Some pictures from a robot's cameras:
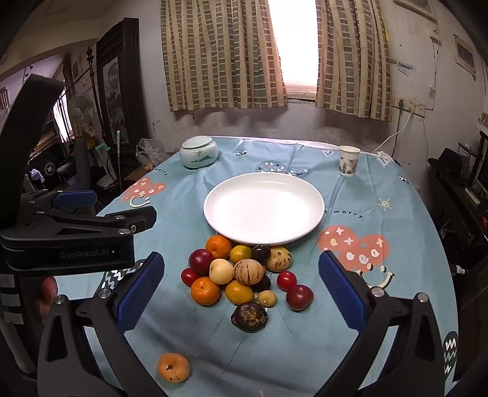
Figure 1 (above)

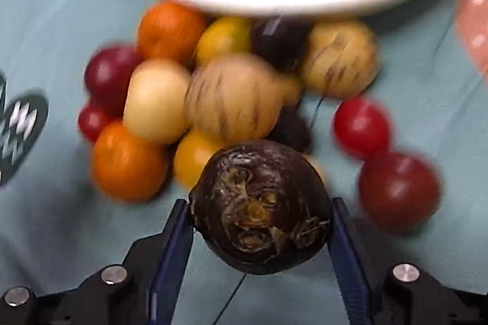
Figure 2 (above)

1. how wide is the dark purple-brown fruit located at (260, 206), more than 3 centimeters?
yep
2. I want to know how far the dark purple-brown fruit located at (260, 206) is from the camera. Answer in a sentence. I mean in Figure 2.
It's 10.2 centimeters away.
